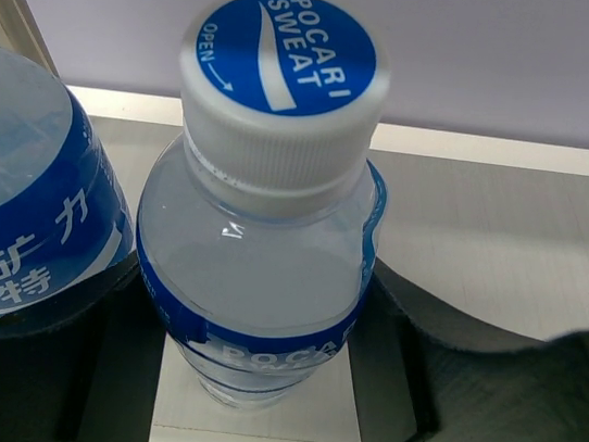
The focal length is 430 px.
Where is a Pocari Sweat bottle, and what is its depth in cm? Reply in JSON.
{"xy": [263, 203], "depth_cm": 7.2}
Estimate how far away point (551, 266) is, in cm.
27.4
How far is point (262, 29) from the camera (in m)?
0.065
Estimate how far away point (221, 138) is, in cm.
6.3
